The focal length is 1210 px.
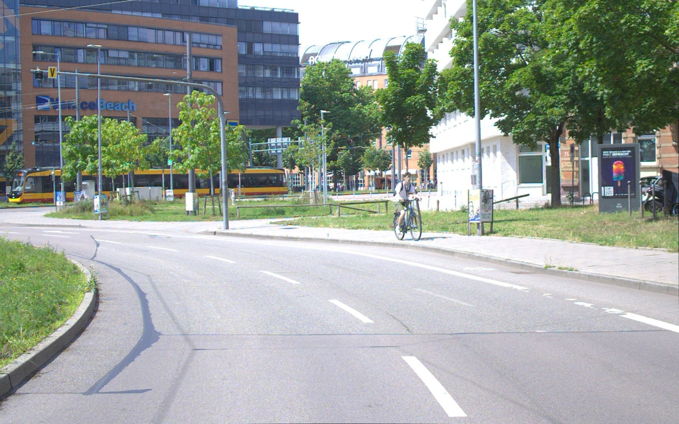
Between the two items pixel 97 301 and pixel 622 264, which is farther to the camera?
pixel 622 264

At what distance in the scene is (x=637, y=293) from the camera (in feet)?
62.5

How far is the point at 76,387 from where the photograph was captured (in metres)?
9.75

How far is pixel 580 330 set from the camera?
45.7ft

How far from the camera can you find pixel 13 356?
10433 mm

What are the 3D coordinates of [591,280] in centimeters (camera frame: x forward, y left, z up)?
(2126, -446, -126)

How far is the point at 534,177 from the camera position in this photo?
236 feet

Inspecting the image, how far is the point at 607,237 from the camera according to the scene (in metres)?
29.9

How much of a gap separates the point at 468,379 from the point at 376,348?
2059mm

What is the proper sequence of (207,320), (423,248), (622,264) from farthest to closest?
1. (423,248)
2. (622,264)
3. (207,320)

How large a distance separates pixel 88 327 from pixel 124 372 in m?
2.72

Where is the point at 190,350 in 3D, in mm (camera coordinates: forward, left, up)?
(12044, 1455, -1413)

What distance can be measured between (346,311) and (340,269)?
816 centimetres

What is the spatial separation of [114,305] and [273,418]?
28.2ft

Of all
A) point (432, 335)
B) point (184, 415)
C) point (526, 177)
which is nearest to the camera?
point (184, 415)

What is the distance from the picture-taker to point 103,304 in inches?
629

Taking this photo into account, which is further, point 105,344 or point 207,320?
point 207,320

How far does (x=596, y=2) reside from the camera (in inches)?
1282

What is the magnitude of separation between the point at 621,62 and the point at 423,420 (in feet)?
81.2

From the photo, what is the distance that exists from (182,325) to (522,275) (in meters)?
10.3

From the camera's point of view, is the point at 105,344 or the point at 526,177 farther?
the point at 526,177

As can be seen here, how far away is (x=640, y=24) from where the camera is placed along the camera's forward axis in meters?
29.0

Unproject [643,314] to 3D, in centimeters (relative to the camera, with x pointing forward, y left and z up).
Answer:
(1561, -394, -137)
